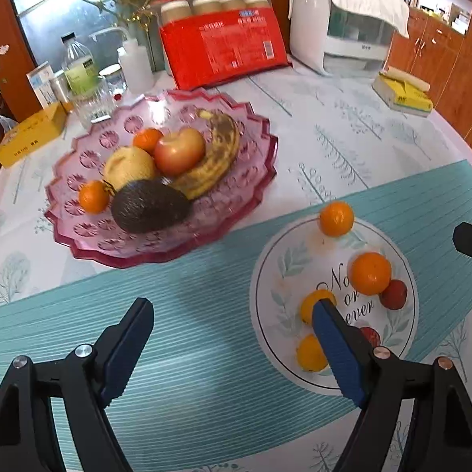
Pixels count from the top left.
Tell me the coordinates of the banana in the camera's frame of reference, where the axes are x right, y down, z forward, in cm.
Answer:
(-1.1, -9.2, 26.3)
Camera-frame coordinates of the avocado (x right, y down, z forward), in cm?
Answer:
(-7.8, -3.0, 22.3)
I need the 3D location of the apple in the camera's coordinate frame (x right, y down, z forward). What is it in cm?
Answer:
(-5.8, -9.9, 26.4)
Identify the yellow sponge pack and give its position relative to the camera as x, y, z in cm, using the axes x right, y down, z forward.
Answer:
(39.2, -32.2, 37.1)
